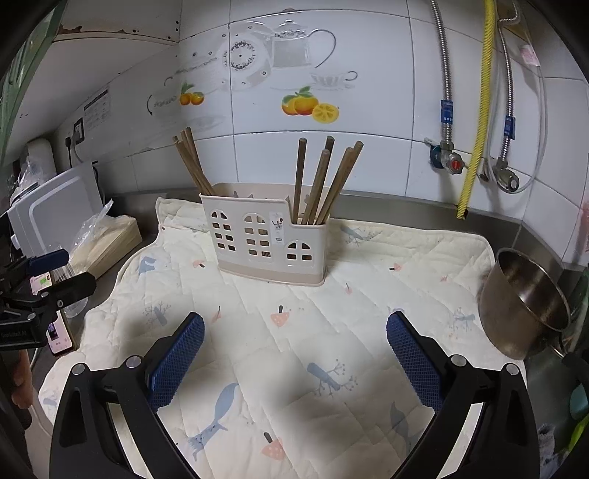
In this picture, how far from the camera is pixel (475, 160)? approximately 28.7 cm
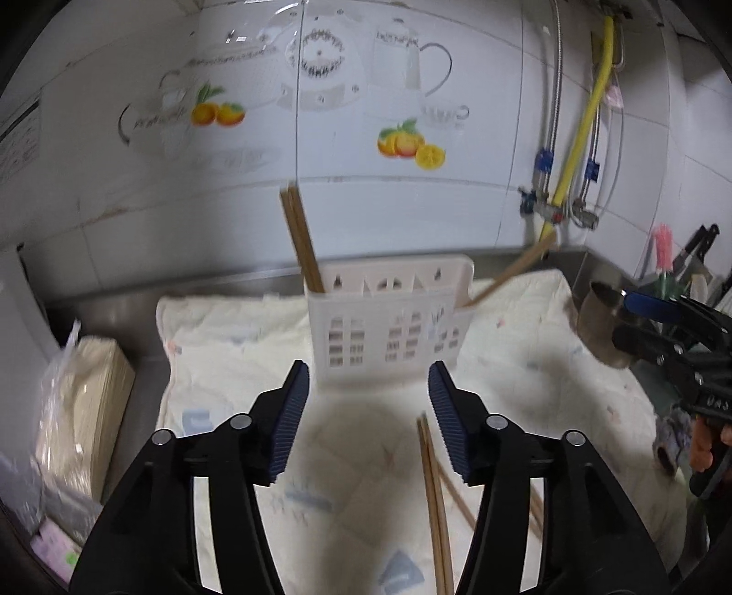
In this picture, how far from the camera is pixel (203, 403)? approximately 27.7 cm
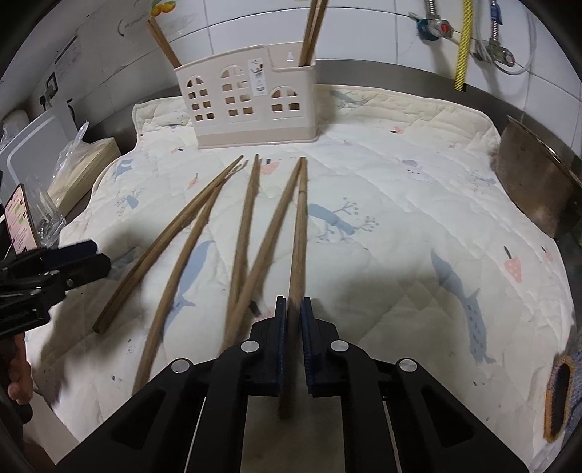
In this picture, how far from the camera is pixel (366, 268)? approximately 14.4 cm
